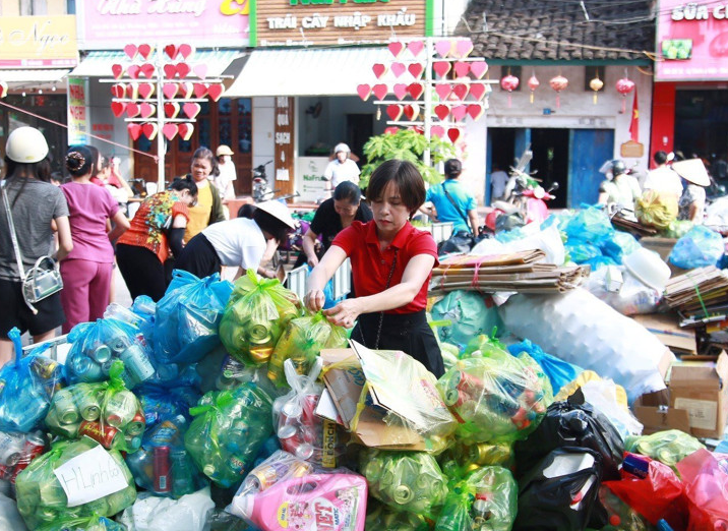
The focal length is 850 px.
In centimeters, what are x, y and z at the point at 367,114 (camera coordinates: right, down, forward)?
(10, -377, 2131)

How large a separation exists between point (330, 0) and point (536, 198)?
11481 mm

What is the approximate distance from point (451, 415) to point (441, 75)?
9222 millimetres

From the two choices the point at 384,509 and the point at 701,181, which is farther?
the point at 701,181

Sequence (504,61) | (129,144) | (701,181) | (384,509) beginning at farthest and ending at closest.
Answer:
(129,144)
(504,61)
(701,181)
(384,509)

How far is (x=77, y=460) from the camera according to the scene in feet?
9.97

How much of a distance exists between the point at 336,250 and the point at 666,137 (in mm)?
16134

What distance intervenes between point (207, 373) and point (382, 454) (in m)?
1.12

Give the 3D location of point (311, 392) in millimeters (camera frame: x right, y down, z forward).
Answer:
(-191, 464, 3098)

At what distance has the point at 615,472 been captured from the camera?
3.00 metres

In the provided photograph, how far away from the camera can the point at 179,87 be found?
554 inches

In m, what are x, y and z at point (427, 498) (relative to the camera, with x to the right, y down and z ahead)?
(0.22, 0.79, 2.84)

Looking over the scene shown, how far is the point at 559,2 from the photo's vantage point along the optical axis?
19.9 m

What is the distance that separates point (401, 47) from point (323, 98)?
9.24 metres

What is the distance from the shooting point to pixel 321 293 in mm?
3149

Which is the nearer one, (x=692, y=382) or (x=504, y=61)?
(x=692, y=382)

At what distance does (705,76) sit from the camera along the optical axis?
17.1m

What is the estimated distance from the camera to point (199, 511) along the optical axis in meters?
3.15

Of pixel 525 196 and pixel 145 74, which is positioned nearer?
pixel 525 196

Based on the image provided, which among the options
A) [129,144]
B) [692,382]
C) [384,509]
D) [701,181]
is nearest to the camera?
[384,509]

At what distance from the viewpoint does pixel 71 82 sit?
2100 cm

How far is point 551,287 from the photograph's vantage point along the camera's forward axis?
505 centimetres

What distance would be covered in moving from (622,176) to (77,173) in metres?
7.18
